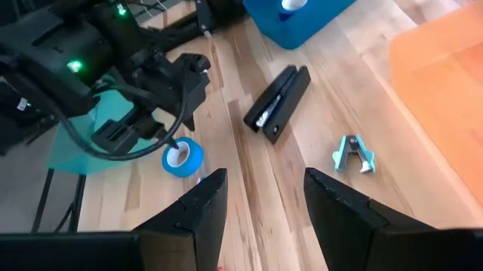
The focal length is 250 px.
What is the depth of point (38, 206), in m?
1.845
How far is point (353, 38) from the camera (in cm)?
38.9
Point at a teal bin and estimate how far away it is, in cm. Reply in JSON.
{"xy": [302, 16], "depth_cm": 37.8}
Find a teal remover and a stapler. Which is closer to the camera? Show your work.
Teal remover: at (353, 154), depth ≈ 29.9 cm
Stapler: at (277, 101), depth ≈ 35.9 cm
Compare the depths: 29.9 < 35.9
Answer: teal remover
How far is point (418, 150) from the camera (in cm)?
28.0
